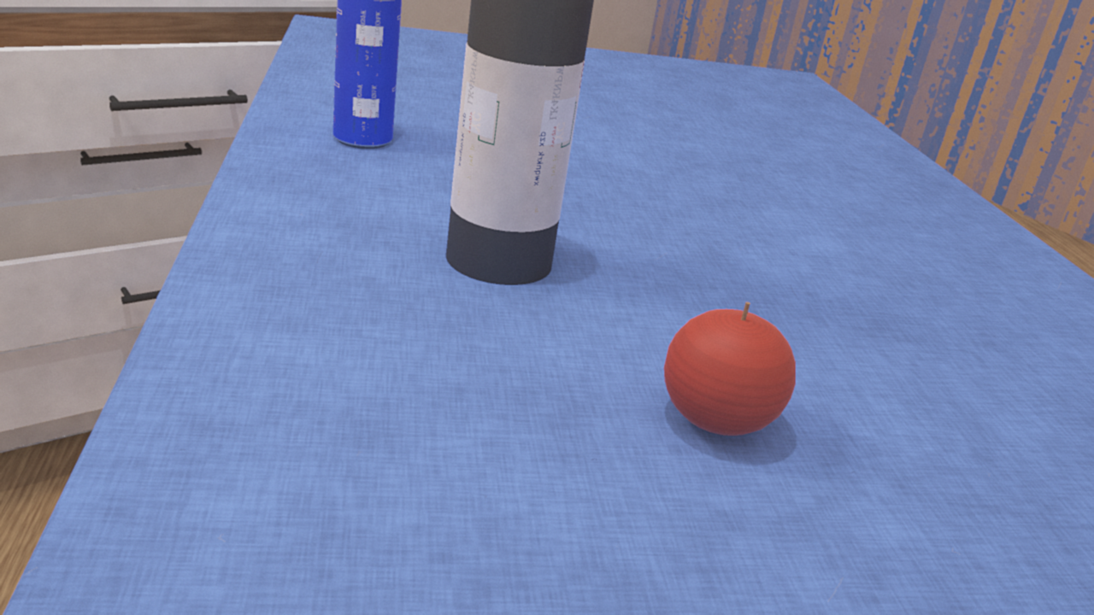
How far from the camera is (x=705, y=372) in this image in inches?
19.14

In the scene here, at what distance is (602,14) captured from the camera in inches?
165.86

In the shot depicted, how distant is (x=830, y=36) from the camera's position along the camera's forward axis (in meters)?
3.671

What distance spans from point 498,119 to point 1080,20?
3.003 m

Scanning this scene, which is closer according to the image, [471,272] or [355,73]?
[471,272]

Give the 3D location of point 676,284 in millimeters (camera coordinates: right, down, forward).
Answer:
(93, -16, 680)

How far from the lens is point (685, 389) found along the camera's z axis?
496 millimetres

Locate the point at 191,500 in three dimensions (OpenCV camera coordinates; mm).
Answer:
(-157, 85, 417)

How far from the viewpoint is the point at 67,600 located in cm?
36.0

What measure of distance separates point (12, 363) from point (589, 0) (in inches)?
40.75

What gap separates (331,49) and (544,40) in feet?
2.033

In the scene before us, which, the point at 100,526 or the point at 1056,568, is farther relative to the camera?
the point at 1056,568

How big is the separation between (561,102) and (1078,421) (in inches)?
14.85

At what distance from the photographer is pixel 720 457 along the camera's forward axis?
0.501 metres

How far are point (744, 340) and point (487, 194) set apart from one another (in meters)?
0.208

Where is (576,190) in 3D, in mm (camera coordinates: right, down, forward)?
(25, -101, 817)

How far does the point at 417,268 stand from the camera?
2.117ft

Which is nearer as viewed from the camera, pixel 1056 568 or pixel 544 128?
pixel 1056 568

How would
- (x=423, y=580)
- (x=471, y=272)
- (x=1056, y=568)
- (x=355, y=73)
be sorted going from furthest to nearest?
(x=355, y=73), (x=471, y=272), (x=1056, y=568), (x=423, y=580)

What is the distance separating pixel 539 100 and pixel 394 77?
278 millimetres

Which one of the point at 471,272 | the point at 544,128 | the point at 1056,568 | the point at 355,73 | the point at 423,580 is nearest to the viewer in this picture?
the point at 423,580

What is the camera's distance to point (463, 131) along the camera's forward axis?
0.611 metres

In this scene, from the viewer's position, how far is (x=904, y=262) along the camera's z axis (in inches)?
30.61
